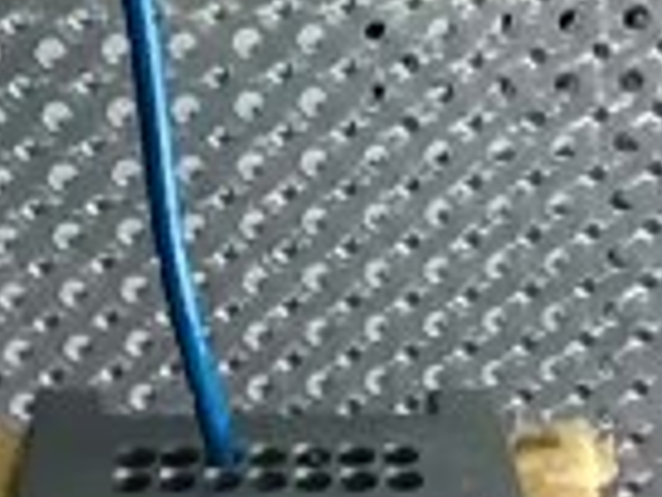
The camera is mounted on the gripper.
Would the surface at (630, 494) be more than 100 centimeters from the camera in this shot?
No.
Would the surface at (654, 372) be more than 80 centimeters from the camera in this shot?
No.
Would the surface at (12, 172) be more than 20 centimeters from the camera in this shot?
Yes.
Would the surface at (430, 211) be more than 30 centimeters from the camera in this shot?
Yes.
